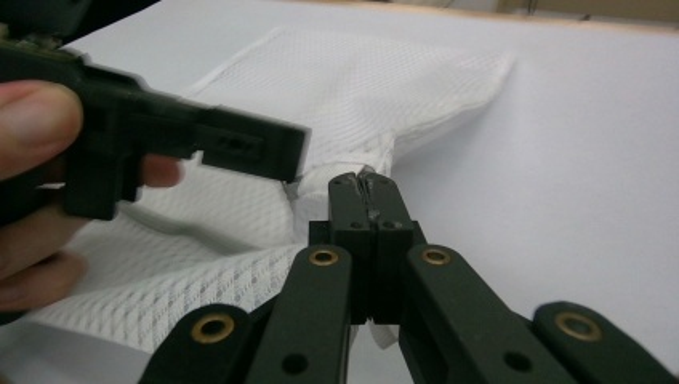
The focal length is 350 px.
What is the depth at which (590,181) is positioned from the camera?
21.8 centimetres

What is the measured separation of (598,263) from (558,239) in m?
0.021

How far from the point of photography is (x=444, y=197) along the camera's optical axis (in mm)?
222

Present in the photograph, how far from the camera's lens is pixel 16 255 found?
0.132m

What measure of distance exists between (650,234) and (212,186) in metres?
0.265

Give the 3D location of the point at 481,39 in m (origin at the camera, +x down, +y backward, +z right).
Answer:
(-0.167, -0.379, 0.156)

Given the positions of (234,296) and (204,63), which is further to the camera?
(204,63)

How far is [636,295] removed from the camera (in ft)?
0.539

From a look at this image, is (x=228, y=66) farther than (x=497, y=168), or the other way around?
(x=228, y=66)

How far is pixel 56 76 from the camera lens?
0.378ft

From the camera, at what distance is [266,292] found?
13.7 cm

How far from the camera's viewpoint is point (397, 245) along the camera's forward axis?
3.13 inches

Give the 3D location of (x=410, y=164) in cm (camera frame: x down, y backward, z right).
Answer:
(-2.0, -24.8, 5.1)

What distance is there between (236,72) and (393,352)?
0.338 metres

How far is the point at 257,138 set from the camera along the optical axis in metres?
0.133

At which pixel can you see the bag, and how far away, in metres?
(353, 88), 0.329 metres

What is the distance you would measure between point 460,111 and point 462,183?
8.0 centimetres

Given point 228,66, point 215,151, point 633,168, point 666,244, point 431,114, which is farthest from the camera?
point 228,66
